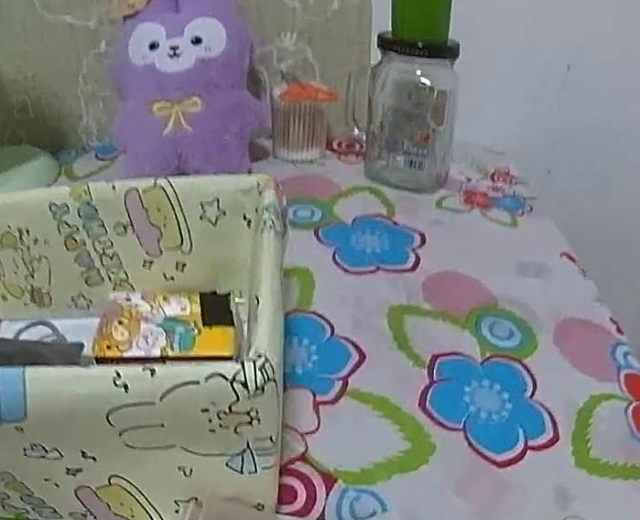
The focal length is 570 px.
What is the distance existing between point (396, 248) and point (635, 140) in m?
0.43

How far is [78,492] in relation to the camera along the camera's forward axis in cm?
19.7

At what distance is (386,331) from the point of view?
343mm

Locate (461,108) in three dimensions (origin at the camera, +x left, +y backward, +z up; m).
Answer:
(-0.162, -0.620, 0.179)

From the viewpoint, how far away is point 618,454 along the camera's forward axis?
0.881 ft

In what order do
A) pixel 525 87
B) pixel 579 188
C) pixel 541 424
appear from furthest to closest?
1. pixel 579 188
2. pixel 525 87
3. pixel 541 424

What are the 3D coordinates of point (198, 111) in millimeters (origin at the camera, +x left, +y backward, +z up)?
(104, -485, 136)

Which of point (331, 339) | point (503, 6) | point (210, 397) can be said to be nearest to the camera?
point (210, 397)

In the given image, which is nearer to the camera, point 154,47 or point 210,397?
point 210,397

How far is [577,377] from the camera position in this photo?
1.050ft

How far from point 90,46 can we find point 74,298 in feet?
1.25

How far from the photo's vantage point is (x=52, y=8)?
1.755 ft

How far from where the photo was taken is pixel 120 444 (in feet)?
0.60

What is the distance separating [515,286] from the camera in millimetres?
398

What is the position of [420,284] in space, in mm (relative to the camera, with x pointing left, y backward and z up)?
(-70, -391, -15)

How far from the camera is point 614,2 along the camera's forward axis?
541 millimetres

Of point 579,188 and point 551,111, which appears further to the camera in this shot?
point 579,188

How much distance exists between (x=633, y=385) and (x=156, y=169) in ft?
1.38

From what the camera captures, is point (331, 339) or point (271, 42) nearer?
point (331, 339)

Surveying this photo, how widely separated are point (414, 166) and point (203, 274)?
25.6 centimetres

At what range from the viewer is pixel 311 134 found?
561mm

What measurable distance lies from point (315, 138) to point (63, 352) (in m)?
0.37

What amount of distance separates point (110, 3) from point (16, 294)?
1.254ft
